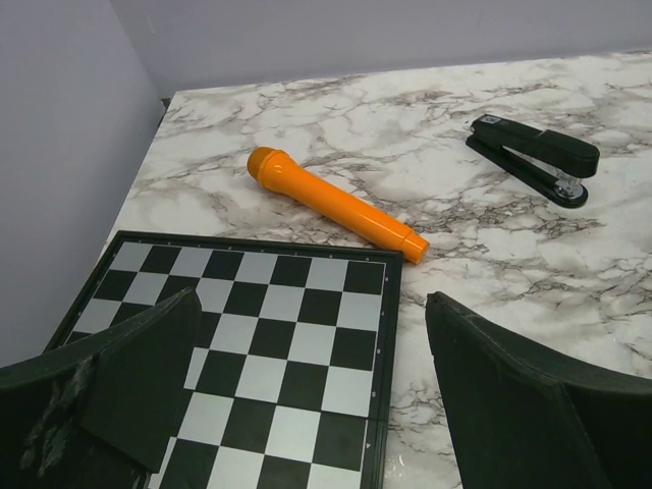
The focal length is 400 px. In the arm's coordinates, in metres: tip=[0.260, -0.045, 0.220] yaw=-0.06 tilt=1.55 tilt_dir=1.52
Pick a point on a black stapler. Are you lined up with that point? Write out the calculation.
Black stapler: pixel (499, 138)
Spot straight below the gripper: (350, 431)
Gap right in the image ≈ 0.181 m
Gap up in the image ≈ 0.305 m
Image right, in the arm's axes = (cos(yaw), sin(yaw)) = (cos(-0.06), sin(-0.06)) = (0.998, -0.060)
Image up, in the arm's axes = (-sin(yaw), cos(yaw)) = (0.060, 0.998)
Move = gap right × image right + gap up × image up = 0.181 × (0.998, -0.060) + 0.305 × (0.060, 0.998) = (0.199, 0.294) m
Goal = tip + move = (0.260, -0.045) + (0.199, 0.294) = (0.459, 0.249) m
Length of the move = √(0.199² + 0.294²) = 0.355 m
Lined up (within 0.02 m)? 0.355 ≥ 0.02, so no
